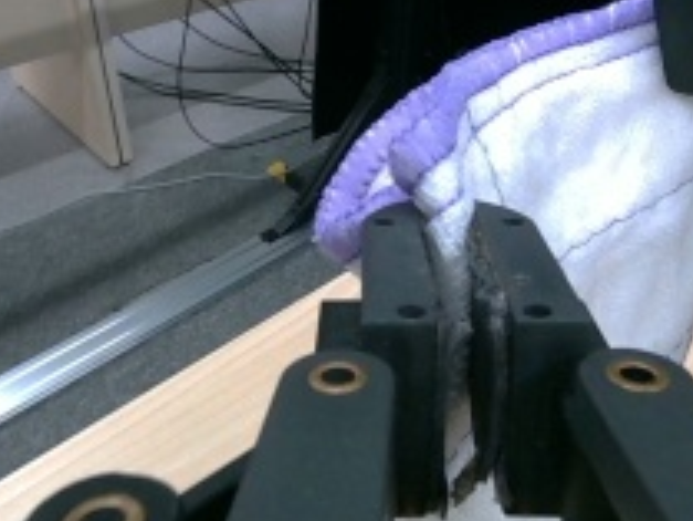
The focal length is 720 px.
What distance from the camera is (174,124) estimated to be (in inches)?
74.76

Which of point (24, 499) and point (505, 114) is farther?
point (24, 499)

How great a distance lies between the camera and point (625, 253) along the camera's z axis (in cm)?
13.0

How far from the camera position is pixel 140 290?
1.451 meters

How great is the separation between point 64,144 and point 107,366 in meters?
0.746

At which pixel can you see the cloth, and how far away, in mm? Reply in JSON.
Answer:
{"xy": [611, 194], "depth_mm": 131}

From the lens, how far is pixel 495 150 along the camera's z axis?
0.126m

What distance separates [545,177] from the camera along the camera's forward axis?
12.9 centimetres

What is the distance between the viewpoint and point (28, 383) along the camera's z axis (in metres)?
1.263

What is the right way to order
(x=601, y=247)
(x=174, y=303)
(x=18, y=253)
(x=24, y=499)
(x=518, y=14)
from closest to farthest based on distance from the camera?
(x=601, y=247) → (x=24, y=499) → (x=518, y=14) → (x=174, y=303) → (x=18, y=253)

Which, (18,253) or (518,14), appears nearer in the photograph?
(518,14)

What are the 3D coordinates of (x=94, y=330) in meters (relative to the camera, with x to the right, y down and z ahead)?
(-0.460, 0.125, 1.357)

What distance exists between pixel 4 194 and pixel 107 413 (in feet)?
2.277

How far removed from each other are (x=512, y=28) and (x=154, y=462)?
1.099 meters

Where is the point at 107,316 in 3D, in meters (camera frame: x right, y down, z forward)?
(-0.449, 0.104, 1.398)

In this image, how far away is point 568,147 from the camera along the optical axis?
0.133 m

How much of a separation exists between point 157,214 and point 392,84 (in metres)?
0.597

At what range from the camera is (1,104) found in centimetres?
194.8
